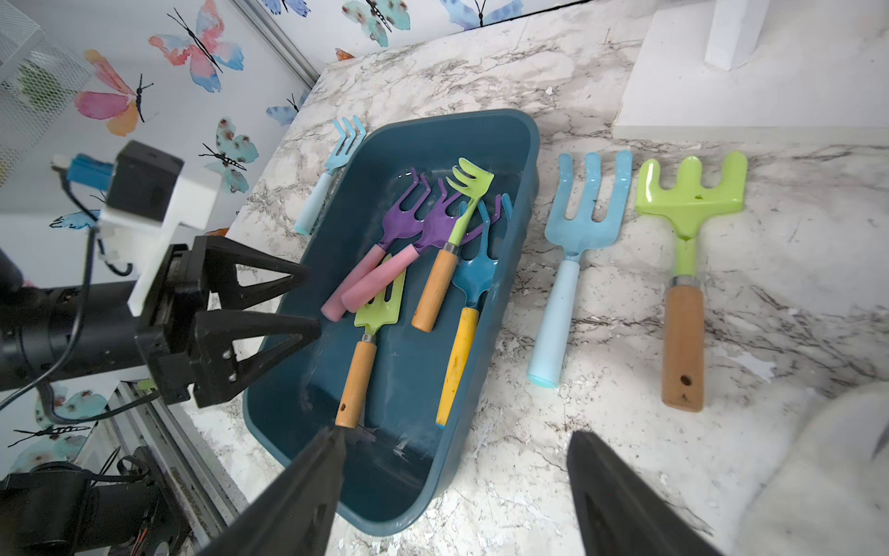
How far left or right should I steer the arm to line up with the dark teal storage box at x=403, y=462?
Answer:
Roughly 41 millimeters left.
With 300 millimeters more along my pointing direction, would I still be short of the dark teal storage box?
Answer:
no
